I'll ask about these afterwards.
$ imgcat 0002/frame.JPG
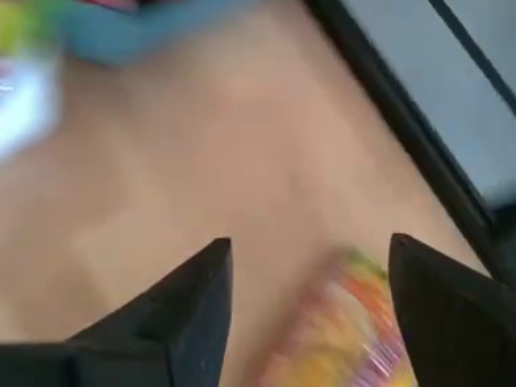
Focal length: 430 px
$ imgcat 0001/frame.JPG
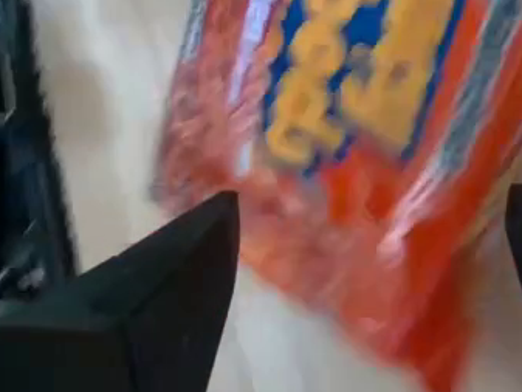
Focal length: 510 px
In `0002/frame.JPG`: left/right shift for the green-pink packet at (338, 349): right 0.030 metres
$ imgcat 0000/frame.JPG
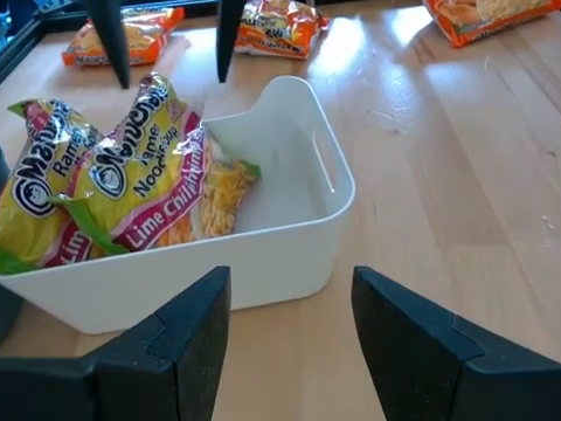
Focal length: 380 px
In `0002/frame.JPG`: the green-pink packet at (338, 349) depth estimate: 0.232 metres
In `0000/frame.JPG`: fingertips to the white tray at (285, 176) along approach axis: 0.214 metres
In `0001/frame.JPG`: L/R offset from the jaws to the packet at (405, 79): right 0.007 metres
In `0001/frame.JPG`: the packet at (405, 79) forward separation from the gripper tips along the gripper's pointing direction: 0.013 metres
